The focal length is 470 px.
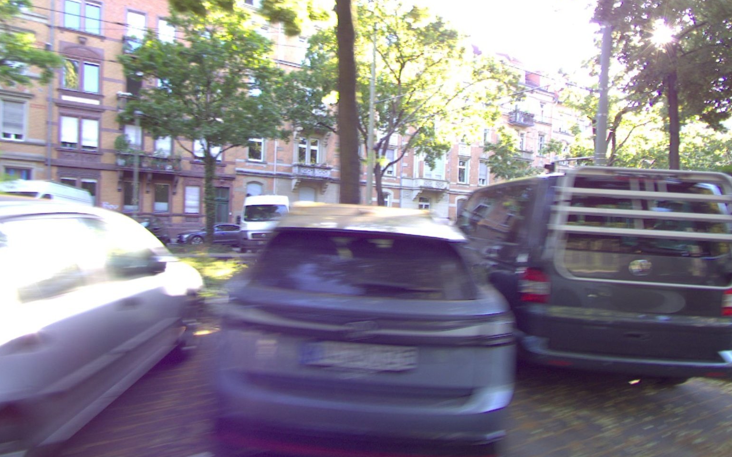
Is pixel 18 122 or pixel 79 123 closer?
pixel 18 122

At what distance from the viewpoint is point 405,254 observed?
2.56 metres

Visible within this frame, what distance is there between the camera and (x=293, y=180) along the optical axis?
36022 mm

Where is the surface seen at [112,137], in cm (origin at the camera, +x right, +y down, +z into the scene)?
(-1584, -548, 2848)

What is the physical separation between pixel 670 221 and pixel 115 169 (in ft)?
104

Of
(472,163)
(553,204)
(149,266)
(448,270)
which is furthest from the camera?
(472,163)

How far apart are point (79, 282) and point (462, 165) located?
47.0 meters

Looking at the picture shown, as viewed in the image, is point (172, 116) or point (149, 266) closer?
point (149, 266)

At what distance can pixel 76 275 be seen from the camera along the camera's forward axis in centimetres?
266

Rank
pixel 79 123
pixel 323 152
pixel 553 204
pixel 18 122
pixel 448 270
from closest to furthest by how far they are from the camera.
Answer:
pixel 448 270, pixel 553 204, pixel 18 122, pixel 79 123, pixel 323 152

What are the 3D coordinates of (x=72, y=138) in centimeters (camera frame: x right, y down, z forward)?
(-2027, -596, 3124)

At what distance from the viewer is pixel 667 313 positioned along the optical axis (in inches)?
155

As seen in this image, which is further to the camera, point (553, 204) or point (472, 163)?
point (472, 163)

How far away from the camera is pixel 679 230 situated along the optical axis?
3.90 meters

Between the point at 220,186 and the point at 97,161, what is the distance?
347 inches

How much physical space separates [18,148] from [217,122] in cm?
1600

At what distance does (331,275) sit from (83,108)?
31.8 meters

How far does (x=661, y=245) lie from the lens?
3.97 metres

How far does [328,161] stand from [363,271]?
35.2 meters

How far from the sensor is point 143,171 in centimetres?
3018

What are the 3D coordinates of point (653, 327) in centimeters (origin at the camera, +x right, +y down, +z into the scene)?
(232, 77, 394)

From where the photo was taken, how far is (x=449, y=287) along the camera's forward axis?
2.44 metres

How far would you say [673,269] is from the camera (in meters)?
4.01
